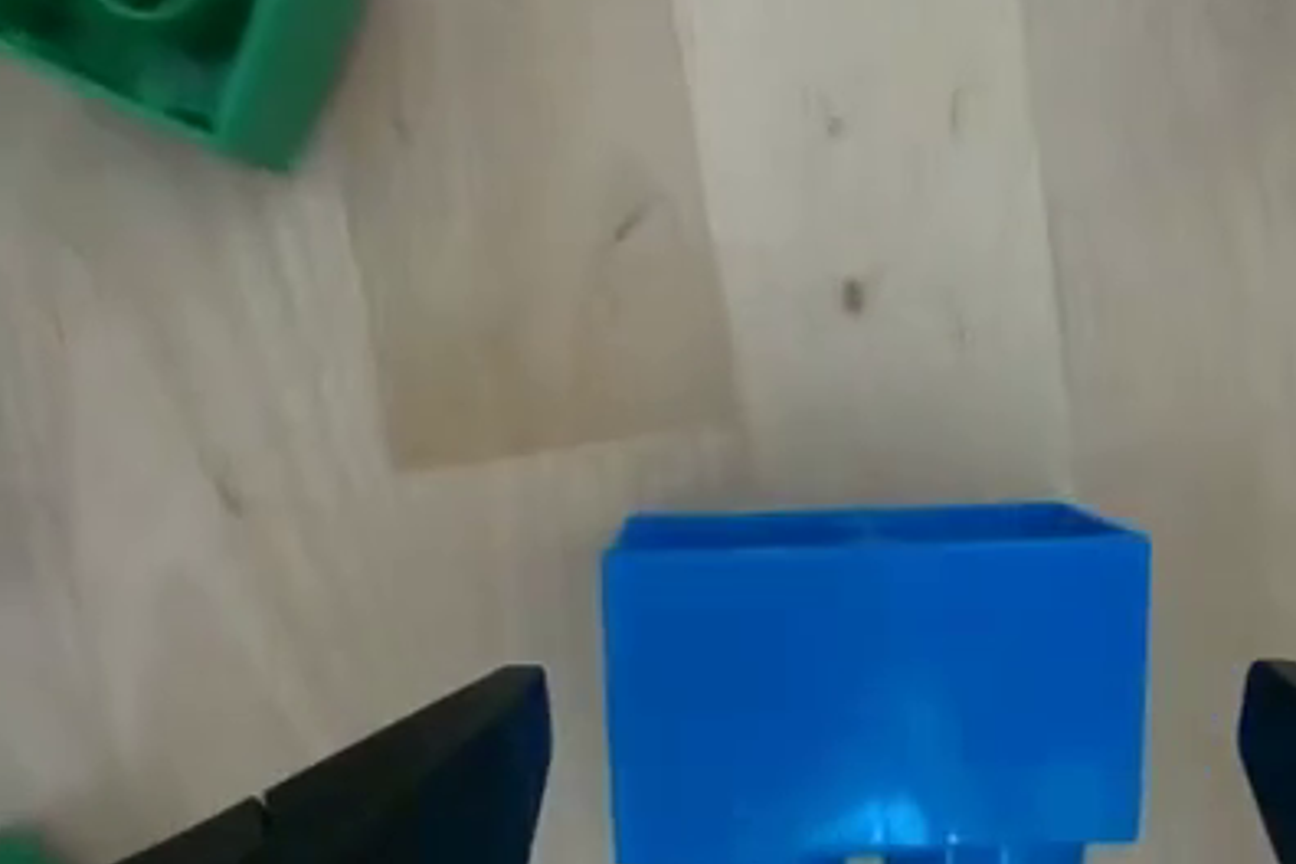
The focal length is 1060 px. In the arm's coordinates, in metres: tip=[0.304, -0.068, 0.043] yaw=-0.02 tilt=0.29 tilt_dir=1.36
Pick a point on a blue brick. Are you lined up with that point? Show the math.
Blue brick: at (878, 734)
Spot straight below the gripper: (888, 695)
Error right in the picture ≈ -0.001 m
Error up in the picture ≈ -0.004 m
Picture right, in the arm's axes = (cos(yaw), sin(yaw)) = (cos(-0.02), sin(-0.02)) = (1.000, -0.020)
Picture up, in the arm's axes = (-sin(yaw), cos(yaw)) = (0.020, 1.000)
Move = error right × picture right + error up × picture up = -0.001 × (1.000, -0.020) + (-0.004) × (0.020, 1.000) = (-0.001, -0.004) m
Goal = tip + move = (0.304, -0.068) + (-0.001, -0.004) = (0.303, -0.072) m
Length of the move = √((-0.001)² + (-0.004)²) = 0.004 m
Lined up (within 0.02 m)? 0.004 < 0.02, so yes
